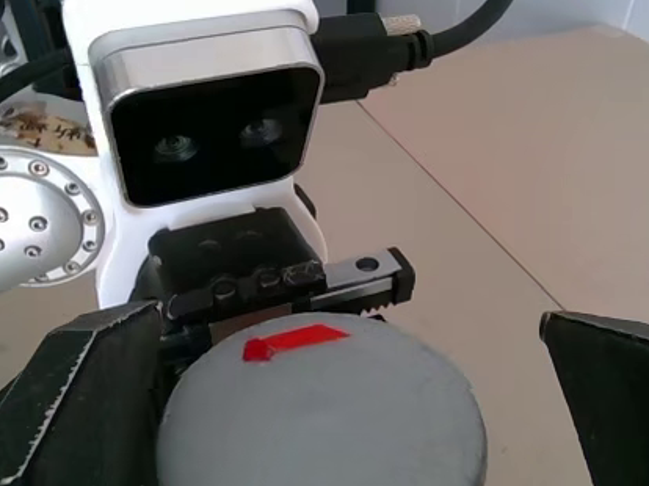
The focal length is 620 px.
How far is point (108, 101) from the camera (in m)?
0.10
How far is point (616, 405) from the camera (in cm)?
8.3
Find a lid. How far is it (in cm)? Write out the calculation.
Position in the image: (320, 428)
Endpoints: (157, 442), (484, 480)
Size in pixels = √((484 - 157)² + (480 - 442)²) = 329 px
Actual size ≈ 4.3 cm
Distance from the camera = focal length · actual size / size in pixels = 620 · 4.3 / 329 = 8.1 cm
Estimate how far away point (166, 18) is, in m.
0.10
